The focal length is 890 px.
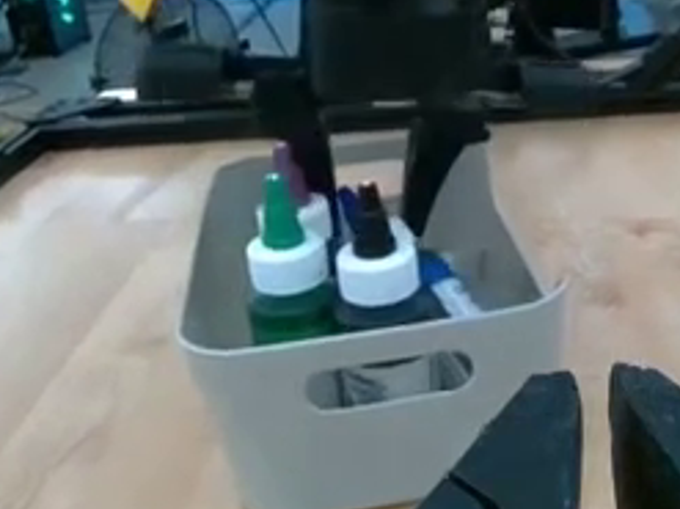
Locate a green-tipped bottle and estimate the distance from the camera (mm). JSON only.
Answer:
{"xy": [282, 257], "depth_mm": 308}

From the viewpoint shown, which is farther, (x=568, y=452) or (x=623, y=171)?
(x=623, y=171)

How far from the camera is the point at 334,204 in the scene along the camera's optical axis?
1.182 ft

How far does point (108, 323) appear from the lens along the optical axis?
1.676ft

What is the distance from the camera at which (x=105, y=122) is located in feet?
2.641

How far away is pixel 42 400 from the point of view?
45.2 centimetres

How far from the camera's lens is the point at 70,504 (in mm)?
378

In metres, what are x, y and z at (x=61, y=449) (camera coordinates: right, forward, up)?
(-0.117, 0.412, -0.084)

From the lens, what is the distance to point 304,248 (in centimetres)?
31.1

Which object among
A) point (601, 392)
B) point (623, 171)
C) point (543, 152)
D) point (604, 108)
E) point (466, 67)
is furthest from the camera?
point (604, 108)

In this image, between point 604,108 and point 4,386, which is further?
point 604,108

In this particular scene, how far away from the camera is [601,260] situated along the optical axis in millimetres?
491

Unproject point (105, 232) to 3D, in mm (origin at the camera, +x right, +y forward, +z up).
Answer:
(-150, 625, 15)

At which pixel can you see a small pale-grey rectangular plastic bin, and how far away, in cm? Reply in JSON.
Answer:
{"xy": [334, 400], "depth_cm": 31.2}

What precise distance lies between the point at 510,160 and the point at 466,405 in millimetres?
384

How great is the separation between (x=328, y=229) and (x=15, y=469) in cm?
17.6

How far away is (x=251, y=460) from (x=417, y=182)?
128 millimetres

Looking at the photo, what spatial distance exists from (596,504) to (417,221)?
0.444 feet

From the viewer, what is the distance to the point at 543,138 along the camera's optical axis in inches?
26.96
